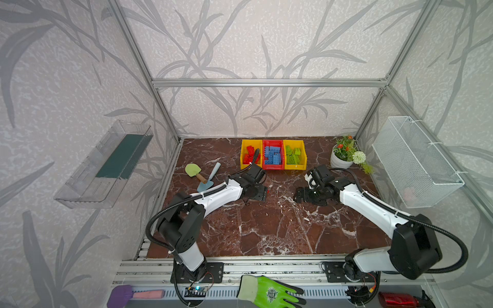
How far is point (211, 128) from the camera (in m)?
1.21
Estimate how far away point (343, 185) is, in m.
0.60
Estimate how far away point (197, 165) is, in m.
1.09
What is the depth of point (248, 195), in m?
0.69
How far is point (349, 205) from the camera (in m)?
0.58
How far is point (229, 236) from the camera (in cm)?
84.6
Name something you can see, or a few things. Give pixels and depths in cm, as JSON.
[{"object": "blue lego", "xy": [273, 153], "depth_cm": 111.2}, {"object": "white potted flower plant", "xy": [345, 153], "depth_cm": 96.3}, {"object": "green toy spade", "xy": [192, 170], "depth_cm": 107.4}, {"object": "teal toy trowel", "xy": [217, 165], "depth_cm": 106.0}]
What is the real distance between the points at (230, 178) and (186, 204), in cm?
17.8
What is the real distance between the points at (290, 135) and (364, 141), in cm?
46.7
